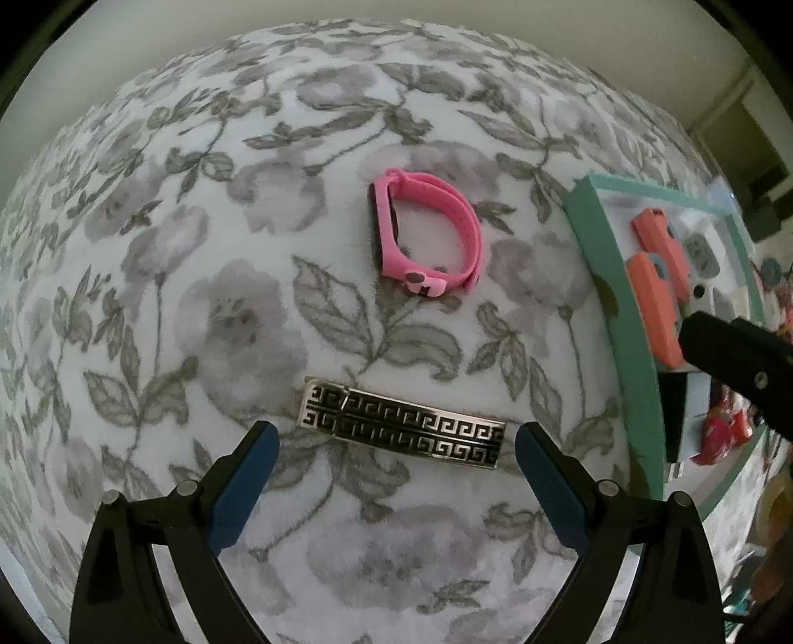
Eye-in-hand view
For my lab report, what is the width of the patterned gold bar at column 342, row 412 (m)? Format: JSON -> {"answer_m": 0.019}
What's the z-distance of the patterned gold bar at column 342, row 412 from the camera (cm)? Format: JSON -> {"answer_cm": 10.8}
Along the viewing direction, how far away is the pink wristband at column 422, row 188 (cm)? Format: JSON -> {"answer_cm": 13.3}
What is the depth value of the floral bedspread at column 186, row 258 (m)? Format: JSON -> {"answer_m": 0.130}
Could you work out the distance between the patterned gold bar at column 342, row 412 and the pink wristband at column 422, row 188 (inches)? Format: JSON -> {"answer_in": 4.2}
